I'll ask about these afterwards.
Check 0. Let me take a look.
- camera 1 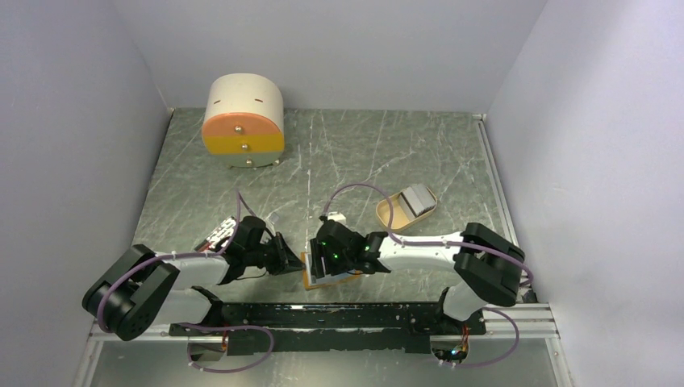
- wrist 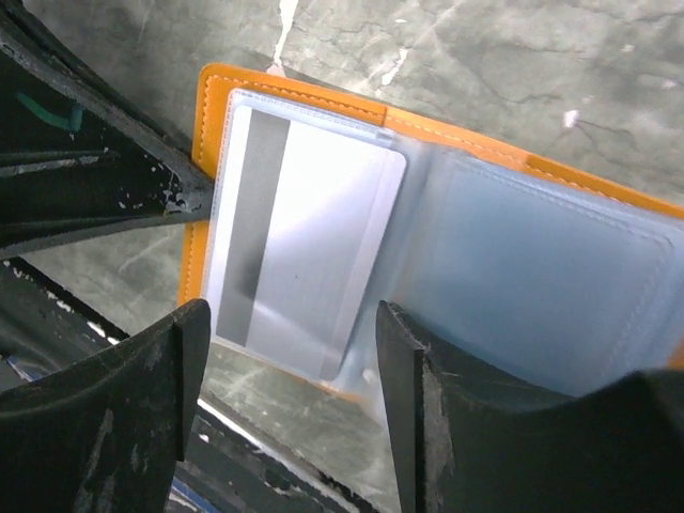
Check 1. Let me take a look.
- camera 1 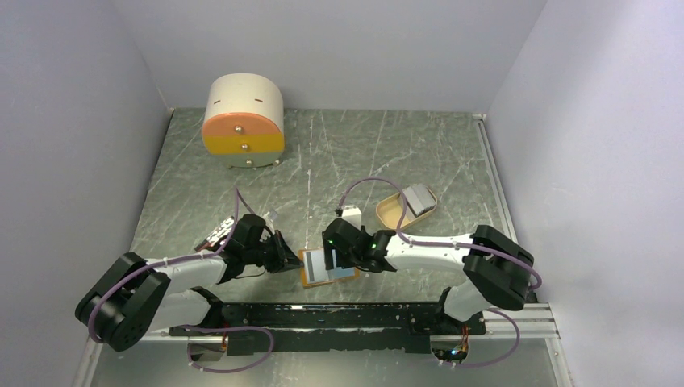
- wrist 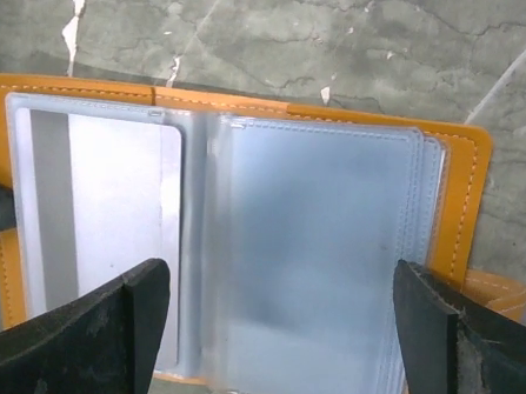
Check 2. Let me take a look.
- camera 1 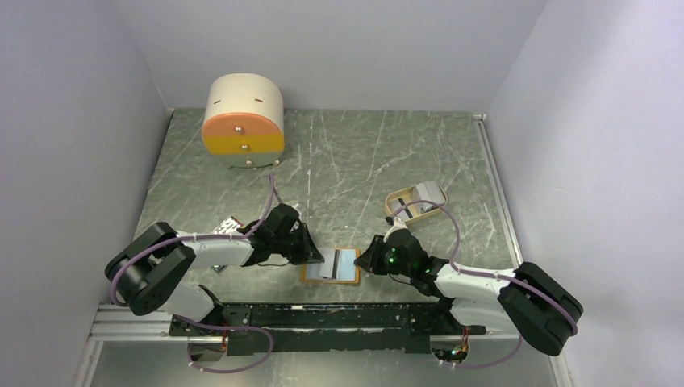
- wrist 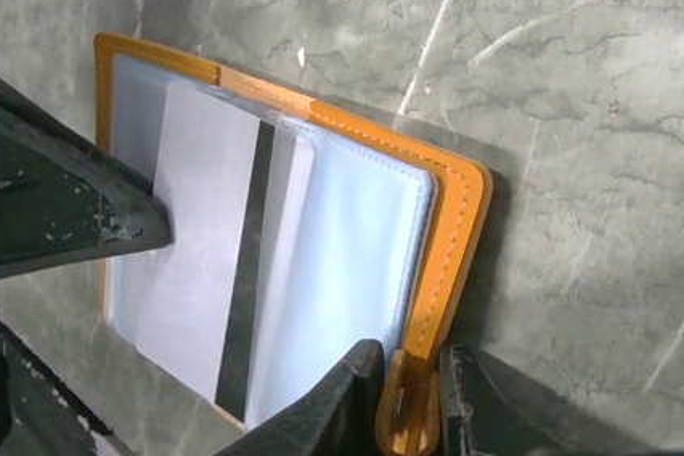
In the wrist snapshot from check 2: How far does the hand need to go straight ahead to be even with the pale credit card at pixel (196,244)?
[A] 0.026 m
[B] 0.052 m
B
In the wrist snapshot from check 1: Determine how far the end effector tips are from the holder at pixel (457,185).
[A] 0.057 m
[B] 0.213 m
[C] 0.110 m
A
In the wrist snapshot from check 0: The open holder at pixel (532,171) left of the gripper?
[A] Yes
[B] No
B
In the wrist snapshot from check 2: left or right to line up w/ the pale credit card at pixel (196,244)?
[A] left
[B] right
A
